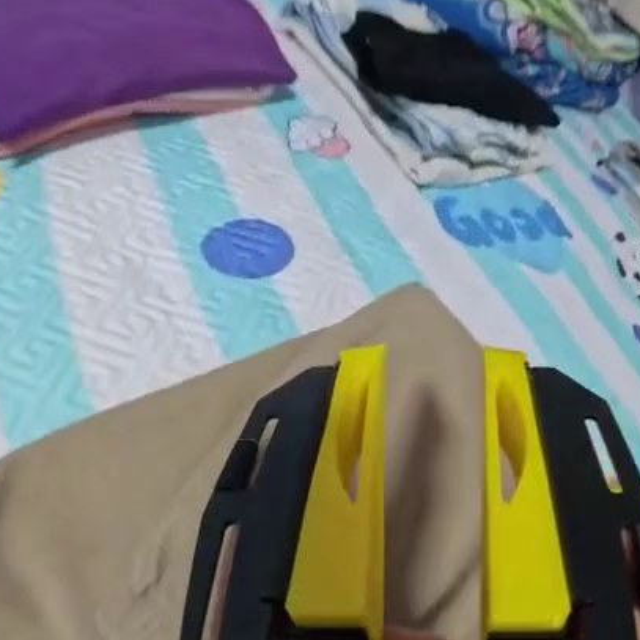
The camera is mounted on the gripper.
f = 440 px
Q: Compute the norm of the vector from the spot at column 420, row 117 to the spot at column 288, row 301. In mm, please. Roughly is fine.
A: 307
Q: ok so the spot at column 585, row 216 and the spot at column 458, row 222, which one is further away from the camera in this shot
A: spot at column 585, row 216
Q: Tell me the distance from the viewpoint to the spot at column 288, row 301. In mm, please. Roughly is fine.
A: 382
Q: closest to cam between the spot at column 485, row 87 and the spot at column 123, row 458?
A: spot at column 123, row 458
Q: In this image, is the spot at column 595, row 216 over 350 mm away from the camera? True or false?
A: true
